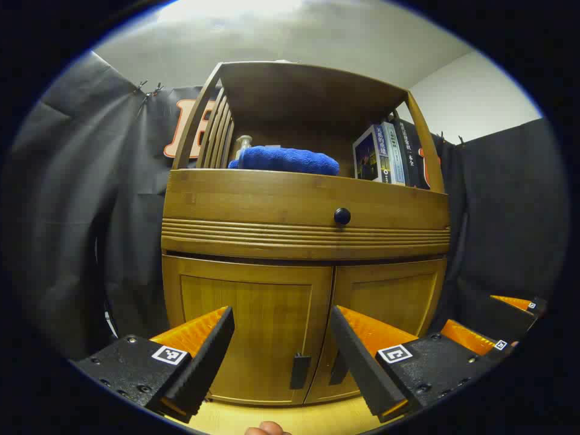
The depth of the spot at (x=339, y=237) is 27.3 cm.
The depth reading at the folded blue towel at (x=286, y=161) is 30.8 cm.
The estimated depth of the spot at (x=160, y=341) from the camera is 7.0 cm.
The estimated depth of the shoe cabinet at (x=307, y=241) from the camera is 26.8 cm.
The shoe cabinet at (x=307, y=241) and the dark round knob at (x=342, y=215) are 6.5 cm apart.
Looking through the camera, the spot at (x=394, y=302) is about 28.7 cm away.
